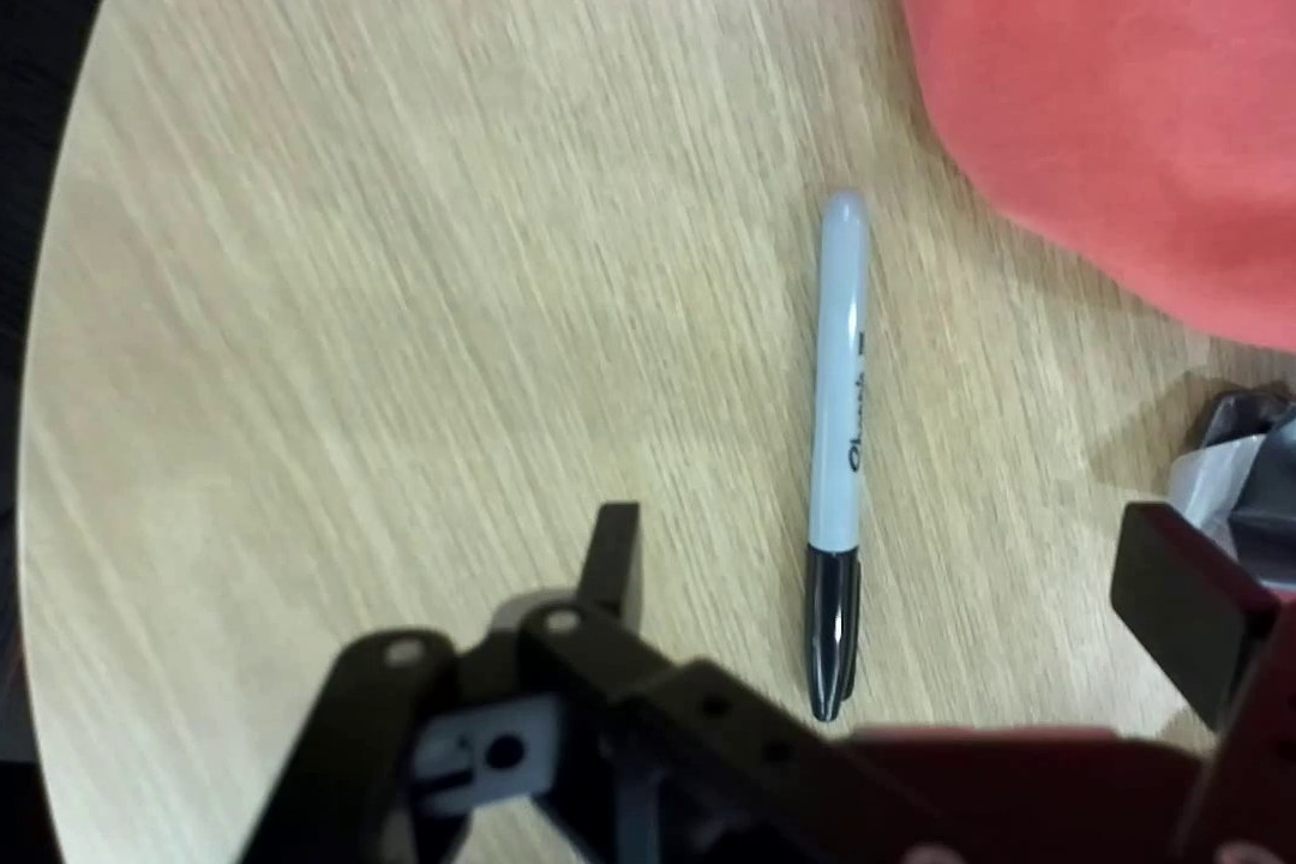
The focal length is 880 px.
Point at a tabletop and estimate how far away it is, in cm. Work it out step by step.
Location: (415, 361)
Endpoints: (23, 432), (1185, 432)
Span in the image = 1185 − 23 = 1162 px
Physical span ≈ 28.1 cm
Depth = focal length × physical span ÷ span in the image = 880 × 28.1 ÷ 1162 = 21.3 cm
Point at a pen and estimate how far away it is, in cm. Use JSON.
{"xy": [839, 445], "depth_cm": 20.1}
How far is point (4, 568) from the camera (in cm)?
104.1
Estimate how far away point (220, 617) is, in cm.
22.7
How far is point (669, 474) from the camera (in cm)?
21.2
